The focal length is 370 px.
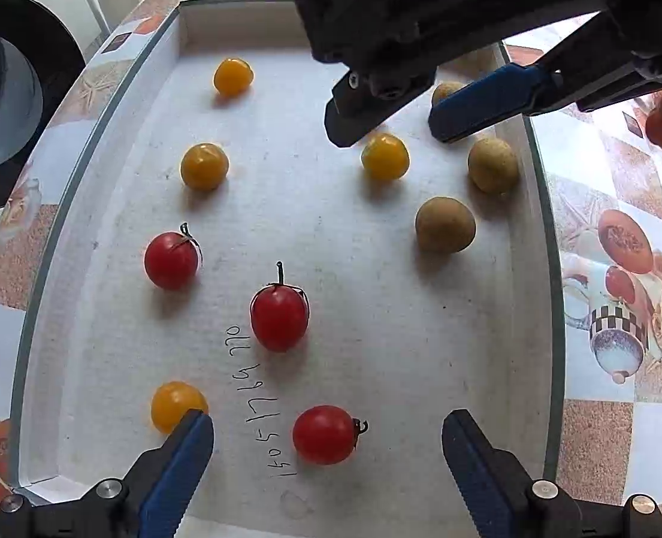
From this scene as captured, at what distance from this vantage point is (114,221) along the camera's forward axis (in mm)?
161

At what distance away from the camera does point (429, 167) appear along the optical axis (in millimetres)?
174

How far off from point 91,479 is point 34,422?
0.04m

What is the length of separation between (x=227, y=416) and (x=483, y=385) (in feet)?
0.34

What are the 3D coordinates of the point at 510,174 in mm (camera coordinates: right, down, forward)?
(83, -47, 155)

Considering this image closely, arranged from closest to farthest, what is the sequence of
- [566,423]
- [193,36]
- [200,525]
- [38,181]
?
[200,525] < [566,423] < [38,181] < [193,36]

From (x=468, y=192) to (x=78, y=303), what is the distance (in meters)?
0.20

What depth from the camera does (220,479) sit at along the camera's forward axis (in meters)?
0.12

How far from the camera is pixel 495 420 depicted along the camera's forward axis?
0.439 feet

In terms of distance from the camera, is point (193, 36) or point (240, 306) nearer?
point (240, 306)

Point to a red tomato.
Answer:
[325,434]

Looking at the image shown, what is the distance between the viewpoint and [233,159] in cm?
17.2

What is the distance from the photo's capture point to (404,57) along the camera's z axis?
0.07 m

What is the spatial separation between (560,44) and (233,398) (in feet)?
0.58

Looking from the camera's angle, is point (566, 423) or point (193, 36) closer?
point (566, 423)

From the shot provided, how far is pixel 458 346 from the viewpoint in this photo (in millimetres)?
144

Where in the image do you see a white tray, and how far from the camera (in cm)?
[504, 362], 14.3 cm

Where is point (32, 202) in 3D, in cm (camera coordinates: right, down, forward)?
(-18.0, -4.7, 16.9)

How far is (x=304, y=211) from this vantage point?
0.531ft
